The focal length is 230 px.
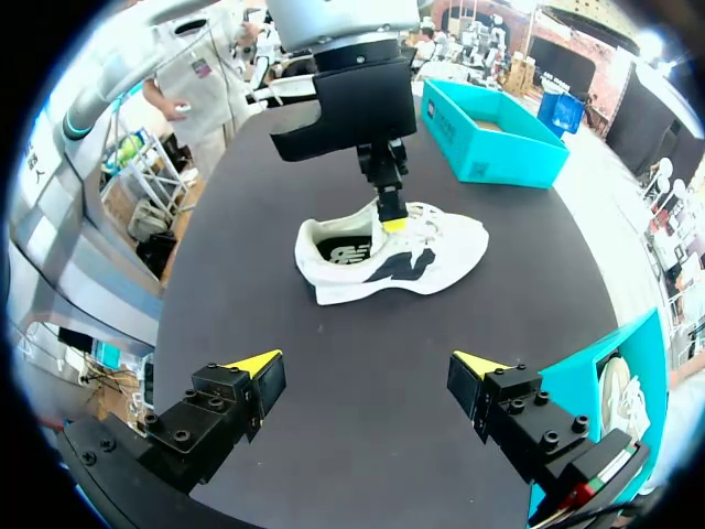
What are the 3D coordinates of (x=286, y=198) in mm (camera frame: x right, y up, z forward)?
(-167, 149, 443)

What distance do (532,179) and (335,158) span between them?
49.4 cm

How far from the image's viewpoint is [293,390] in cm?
27.4

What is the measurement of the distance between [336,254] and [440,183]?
0.289m

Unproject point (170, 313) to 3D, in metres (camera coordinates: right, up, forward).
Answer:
(-0.383, -0.082, 0.323)

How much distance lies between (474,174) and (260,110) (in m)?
1.937

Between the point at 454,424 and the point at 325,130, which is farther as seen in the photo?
the point at 454,424

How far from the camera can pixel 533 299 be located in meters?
0.326

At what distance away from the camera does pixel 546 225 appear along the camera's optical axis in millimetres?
405

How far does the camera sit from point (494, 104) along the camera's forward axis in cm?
55.4

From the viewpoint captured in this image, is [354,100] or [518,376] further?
[354,100]

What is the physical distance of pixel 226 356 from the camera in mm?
293

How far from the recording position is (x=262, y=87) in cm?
220.8

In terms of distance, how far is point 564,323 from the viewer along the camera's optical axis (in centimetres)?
29.9

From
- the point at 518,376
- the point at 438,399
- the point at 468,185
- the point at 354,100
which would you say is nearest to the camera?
the point at 518,376

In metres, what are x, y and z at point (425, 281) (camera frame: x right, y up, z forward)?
(0.081, -0.015, 0.318)

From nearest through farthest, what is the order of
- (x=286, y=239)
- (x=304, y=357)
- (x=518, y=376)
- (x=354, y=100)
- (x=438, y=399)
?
(x=518, y=376)
(x=354, y=100)
(x=438, y=399)
(x=304, y=357)
(x=286, y=239)

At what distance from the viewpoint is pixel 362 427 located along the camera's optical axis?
0.825 feet

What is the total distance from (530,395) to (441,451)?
0.259 metres

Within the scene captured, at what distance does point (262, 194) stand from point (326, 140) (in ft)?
1.233

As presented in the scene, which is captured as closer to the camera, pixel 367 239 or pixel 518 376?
pixel 518 376

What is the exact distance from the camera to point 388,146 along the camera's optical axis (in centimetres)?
15.5

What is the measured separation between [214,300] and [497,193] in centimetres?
61.4
